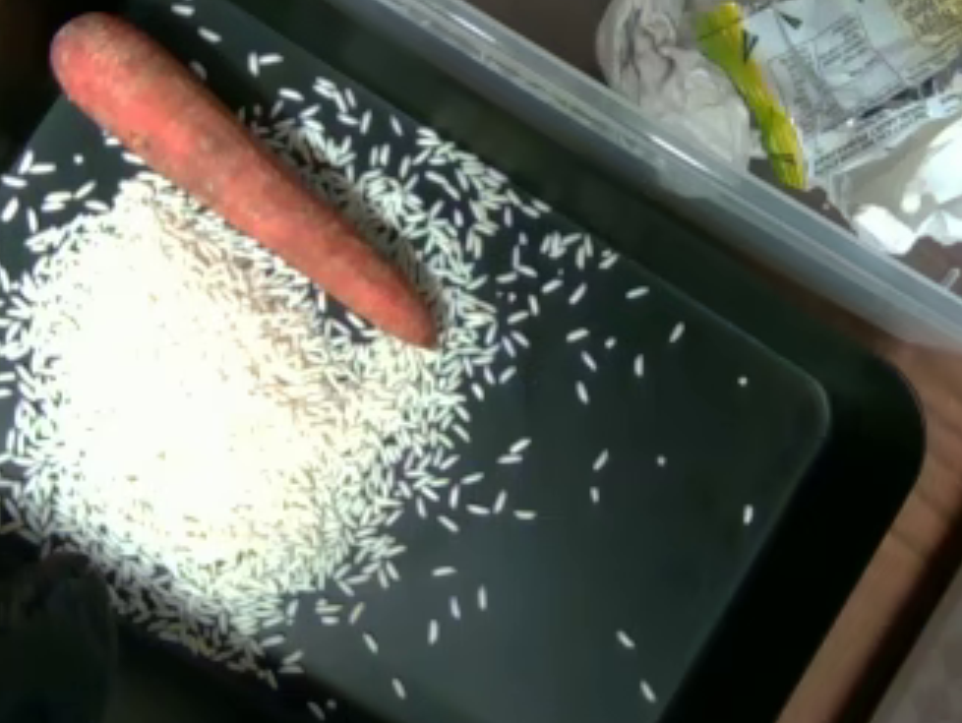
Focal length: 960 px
**Question:** If I stand where the camera is, which way do I move my hand to go from the green-and-white wrapper to the orange-brown sausage, right or left?
**Answer:** left

**Question:** Which vertical edge of the frame is not the closest one to the orange-brown sausage, left or right?
**Answer:** right

**Question:** If pixels are streamed from the bottom row upward, does the green-and-white wrapper arrive after the orange-brown sausage?
**Answer:** yes

